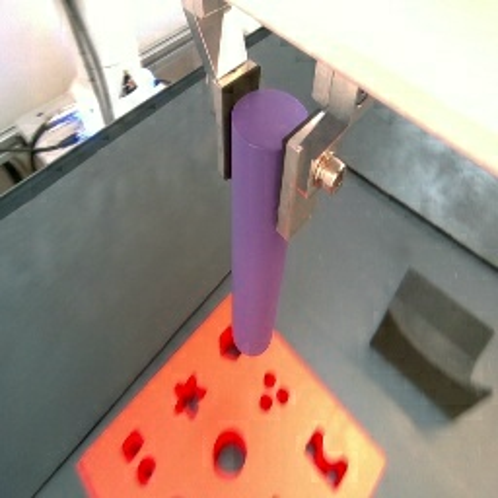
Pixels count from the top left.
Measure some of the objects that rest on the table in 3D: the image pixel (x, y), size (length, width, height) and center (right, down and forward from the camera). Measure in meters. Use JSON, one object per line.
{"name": "dark gray curved block", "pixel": [425, 333], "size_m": [0.118, 0.110, 0.065], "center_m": [0.248, 0.086, 0.408]}

